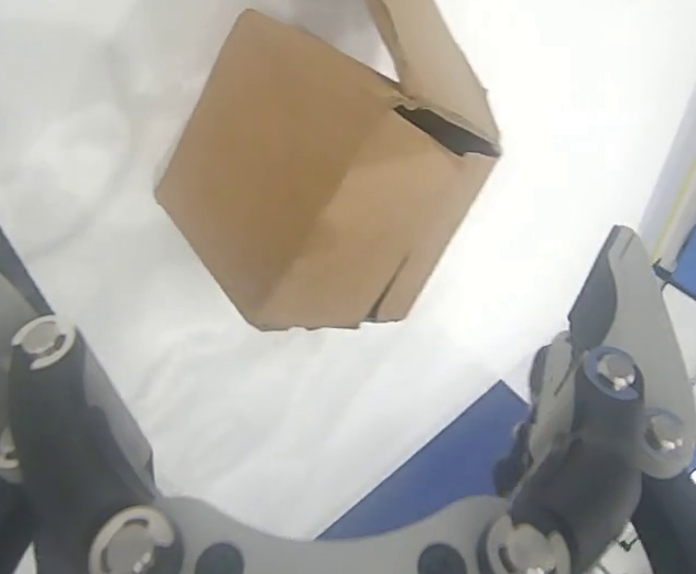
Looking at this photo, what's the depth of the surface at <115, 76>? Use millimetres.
The surface at <115, 76> appears at a camera distance of 167mm.
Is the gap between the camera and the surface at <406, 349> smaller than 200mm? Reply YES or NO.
NO
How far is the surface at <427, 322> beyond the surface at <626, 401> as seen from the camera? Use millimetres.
In this image, the surface at <427, 322> is behind the surface at <626, 401> by roughly 367mm.
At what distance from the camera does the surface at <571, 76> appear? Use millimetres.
In this image, the depth of the surface at <571, 76> is roughly 354mm.
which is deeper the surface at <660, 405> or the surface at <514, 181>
Of the surface at <660, 405> and the surface at <514, 181>, the one farther from the camera is the surface at <514, 181>.
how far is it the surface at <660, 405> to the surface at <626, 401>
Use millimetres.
The Euclidean distance from the surface at <660, 405> to the surface at <626, 401> measures 11mm.
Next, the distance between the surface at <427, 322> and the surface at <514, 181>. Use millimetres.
Going straight from the surface at <427, 322> to the surface at <514, 181> covers 136mm.
